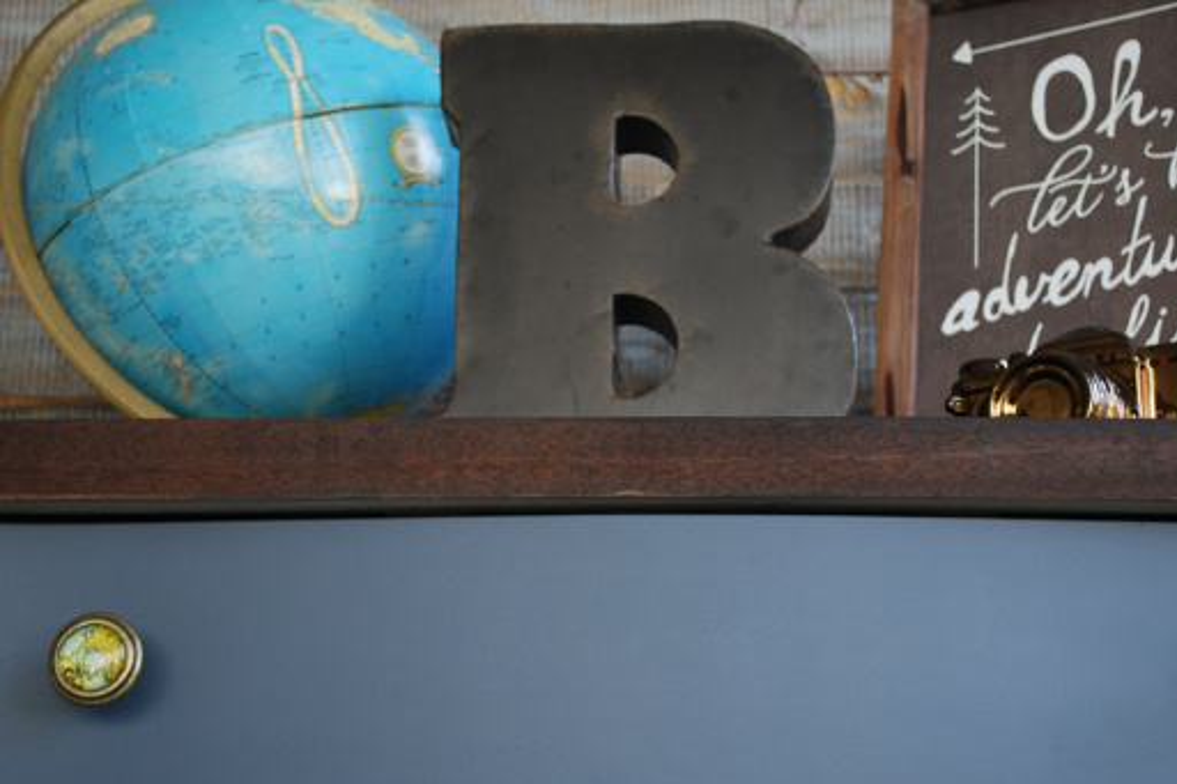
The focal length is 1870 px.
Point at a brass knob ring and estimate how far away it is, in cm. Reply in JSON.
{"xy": [95, 658], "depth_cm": 68.9}
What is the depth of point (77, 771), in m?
0.697
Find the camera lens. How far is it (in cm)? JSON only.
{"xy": [1060, 389], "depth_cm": 79.0}
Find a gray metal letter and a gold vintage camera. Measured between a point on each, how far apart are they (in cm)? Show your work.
Gray metal letter: at (656, 244), depth ≈ 83.3 cm
Gold vintage camera: at (1120, 378), depth ≈ 82.9 cm
Difference across the image ≈ 21.4 cm
Depth difference = 83.3 - 82.9 = 0.4 cm
Straight-line distance = sqrt(difference across the image^2 + depth difference^2) = sqrt(21.4^2 + 0.4^2) = 21.4 cm
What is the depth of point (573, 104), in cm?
85.3
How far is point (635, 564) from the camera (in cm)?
70.3
